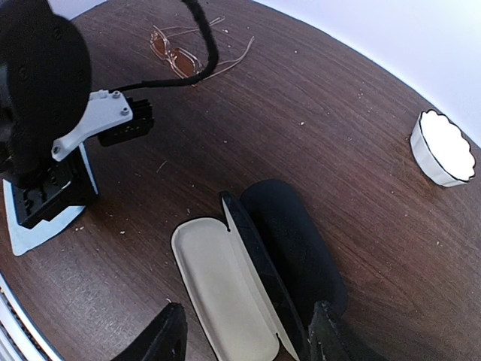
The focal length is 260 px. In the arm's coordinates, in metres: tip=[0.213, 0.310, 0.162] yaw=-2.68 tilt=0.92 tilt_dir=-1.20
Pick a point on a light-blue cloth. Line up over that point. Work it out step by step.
Light-blue cloth: at (25, 236)
Spot straight below the gripper: (230, 311)
Offset right in the image ≈ -0.247 m
Offset up in the image ≈ 0.054 m
Image right, in the arm's axes = (cos(yaw), sin(yaw)) = (cos(-2.68), sin(-2.68)) = (-0.895, -0.445)
Image up, in the arm's axes = (-sin(yaw), cos(yaw)) = (0.445, -0.895)
Move = offset right × image right + offset up × image up = -0.247 × (-0.895, -0.445) + 0.054 × (0.445, -0.895) = (0.245, 0.062) m
New position = tip + move = (0.213, 0.310) + (0.245, 0.062) = (0.458, 0.372) m
Distance to move = √(0.245² + 0.062²) = 0.253 m
Lined up to begin with (within 0.02 m)? 0.253 ≥ 0.02, so no
